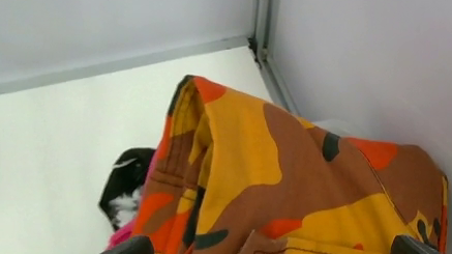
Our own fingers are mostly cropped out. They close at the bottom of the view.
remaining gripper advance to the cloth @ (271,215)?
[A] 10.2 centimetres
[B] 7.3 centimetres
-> [B] 7.3 centimetres
